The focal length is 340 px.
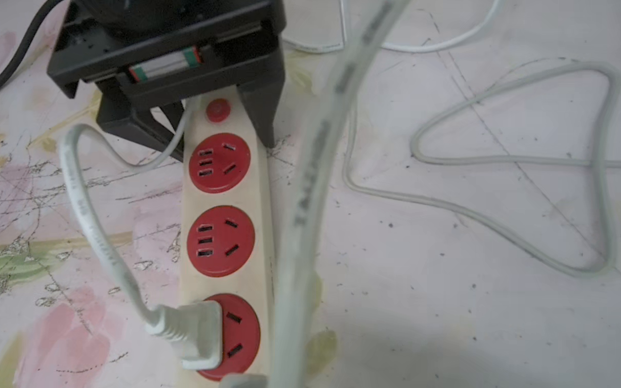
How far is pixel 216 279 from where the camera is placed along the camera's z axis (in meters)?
0.16

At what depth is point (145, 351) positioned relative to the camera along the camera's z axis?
0.18 meters

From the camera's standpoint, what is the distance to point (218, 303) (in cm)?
15.5

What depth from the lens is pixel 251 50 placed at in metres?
0.15

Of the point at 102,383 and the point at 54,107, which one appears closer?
the point at 102,383

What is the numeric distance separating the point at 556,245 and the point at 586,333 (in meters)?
0.04

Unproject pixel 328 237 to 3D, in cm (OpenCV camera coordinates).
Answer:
(0.8, 2.4, 20.4)

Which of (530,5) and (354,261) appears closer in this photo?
(354,261)

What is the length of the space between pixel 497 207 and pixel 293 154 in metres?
0.12

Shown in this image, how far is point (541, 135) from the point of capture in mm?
225

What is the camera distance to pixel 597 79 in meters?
0.24

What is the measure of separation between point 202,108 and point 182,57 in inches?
3.03

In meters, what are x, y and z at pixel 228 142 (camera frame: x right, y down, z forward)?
(-0.049, -0.028, 0.201)

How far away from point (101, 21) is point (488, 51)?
229mm

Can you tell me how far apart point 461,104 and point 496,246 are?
8.4cm

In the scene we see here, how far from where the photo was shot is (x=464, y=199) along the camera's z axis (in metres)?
0.21

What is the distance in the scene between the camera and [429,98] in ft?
0.80

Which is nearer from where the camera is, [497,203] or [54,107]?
[497,203]

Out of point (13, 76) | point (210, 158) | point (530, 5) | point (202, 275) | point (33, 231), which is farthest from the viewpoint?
point (13, 76)

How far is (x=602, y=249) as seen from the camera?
194 mm

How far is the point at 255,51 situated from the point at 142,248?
136 millimetres

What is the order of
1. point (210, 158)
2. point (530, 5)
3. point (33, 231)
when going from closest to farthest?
point (210, 158)
point (33, 231)
point (530, 5)

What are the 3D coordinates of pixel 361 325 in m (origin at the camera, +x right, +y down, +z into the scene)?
(0.025, 0.064, 0.181)
